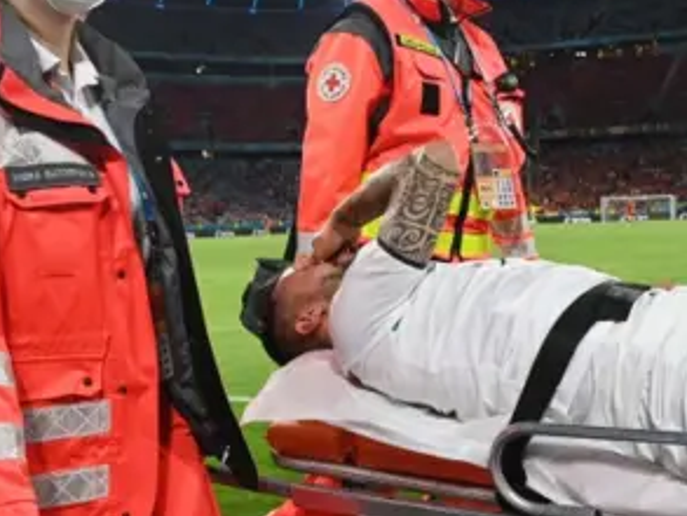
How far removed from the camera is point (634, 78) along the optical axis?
170 feet

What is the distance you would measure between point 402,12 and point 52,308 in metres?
1.71

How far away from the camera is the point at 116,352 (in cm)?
211

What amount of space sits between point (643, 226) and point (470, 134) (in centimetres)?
2650

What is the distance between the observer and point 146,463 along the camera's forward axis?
2.17 metres

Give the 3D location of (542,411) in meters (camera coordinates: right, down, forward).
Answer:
(0.44, 0.34, 2.20)

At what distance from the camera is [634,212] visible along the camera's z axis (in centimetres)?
4203

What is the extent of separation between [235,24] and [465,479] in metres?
57.7

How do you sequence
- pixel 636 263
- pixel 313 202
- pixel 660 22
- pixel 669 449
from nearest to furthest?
pixel 669 449, pixel 313 202, pixel 636 263, pixel 660 22

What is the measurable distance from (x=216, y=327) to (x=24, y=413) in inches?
302

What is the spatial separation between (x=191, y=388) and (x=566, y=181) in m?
49.0

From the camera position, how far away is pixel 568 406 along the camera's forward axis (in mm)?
2232

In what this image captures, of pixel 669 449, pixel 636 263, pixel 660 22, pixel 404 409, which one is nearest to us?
pixel 669 449

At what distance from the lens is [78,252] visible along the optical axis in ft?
6.77

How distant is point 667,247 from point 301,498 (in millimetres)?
15574

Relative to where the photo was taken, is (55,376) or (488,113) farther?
(488,113)

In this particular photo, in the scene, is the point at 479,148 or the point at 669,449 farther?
the point at 479,148

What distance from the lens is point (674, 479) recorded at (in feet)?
6.65

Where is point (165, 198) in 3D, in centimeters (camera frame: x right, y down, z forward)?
(-39, -13, 231)

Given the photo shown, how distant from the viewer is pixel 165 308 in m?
2.27

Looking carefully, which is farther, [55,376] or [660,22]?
[660,22]

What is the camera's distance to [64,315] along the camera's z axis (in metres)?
2.04

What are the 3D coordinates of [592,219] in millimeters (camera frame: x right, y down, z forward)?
(10606, -1624, 42091)
